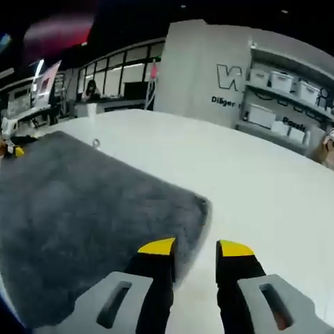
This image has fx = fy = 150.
Prompt: camera to pixel (152, 256) distance pls
Measure in cm. Round it. Reply in plain English.
Response: Somewhere near 8 centimeters.

Prompt: Estimate the camera's range to pixel (280, 119). Measure in cm. Round it. Reply in plain English.
Response: Its depth is about 178 centimeters.

Prompt: Tell me which of the towel at (79, 216) and pixel (142, 68) is more distant from the lens. Reply in plain English.
Response: Probably pixel (142, 68).

